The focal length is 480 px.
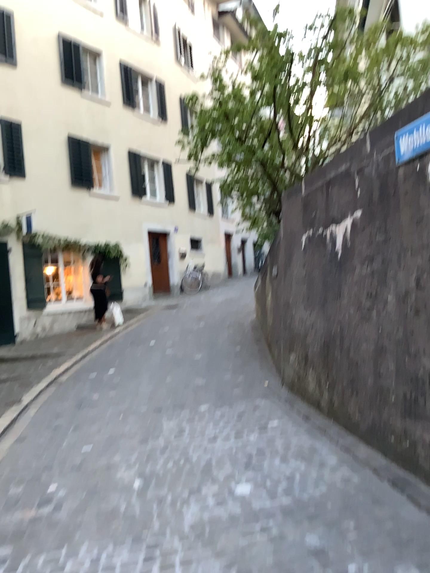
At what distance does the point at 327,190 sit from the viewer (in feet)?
13.6

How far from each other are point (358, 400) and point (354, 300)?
752 mm

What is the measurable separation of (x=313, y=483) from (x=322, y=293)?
5.49 feet

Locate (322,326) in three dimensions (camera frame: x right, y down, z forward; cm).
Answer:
(95, 41, 416)

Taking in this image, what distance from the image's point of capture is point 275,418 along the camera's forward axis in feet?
14.4

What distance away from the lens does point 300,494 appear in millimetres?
2971

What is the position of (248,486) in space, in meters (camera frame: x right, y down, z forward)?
(0.23, 1.36, 3.16)

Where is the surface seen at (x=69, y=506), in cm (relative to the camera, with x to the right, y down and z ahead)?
(-96, 149, 315)

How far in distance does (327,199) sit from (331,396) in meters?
1.69

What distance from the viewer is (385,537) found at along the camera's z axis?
2.43 meters

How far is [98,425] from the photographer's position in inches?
189

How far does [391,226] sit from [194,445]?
234 centimetres

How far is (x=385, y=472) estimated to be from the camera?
3061 millimetres

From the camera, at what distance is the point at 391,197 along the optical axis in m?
3.18

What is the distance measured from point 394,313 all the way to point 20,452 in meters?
3.45

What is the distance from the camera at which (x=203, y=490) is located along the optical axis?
125 inches

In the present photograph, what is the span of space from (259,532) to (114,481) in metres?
1.30

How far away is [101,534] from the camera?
274cm
